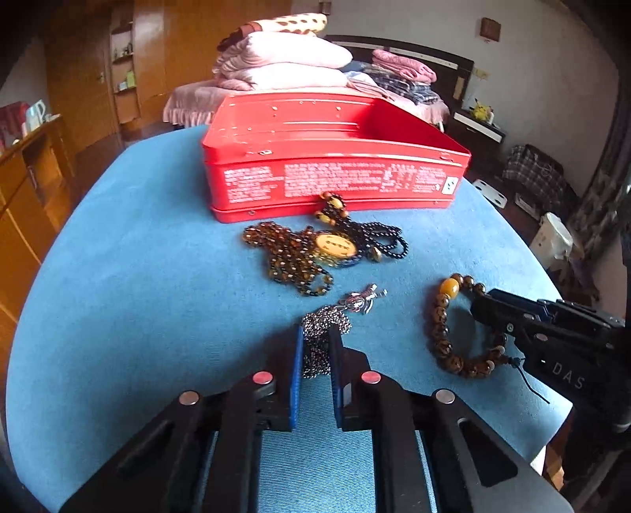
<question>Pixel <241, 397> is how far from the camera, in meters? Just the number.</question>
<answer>0.064</answer>
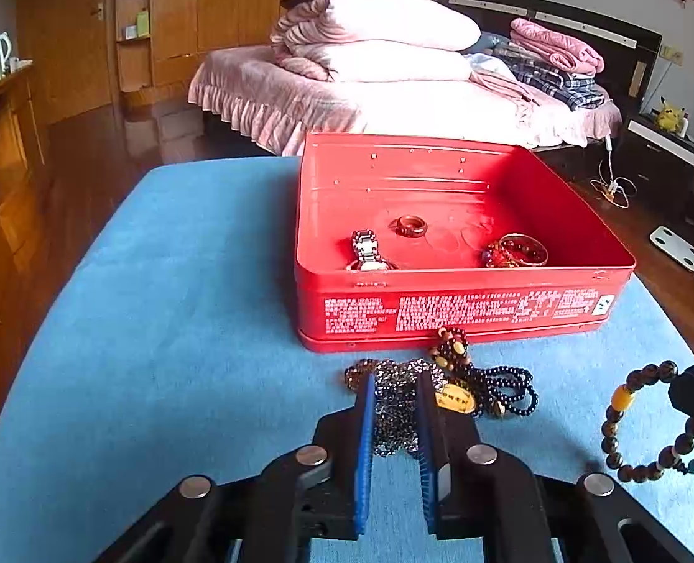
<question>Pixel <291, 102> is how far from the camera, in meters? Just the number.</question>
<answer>1.105</answer>
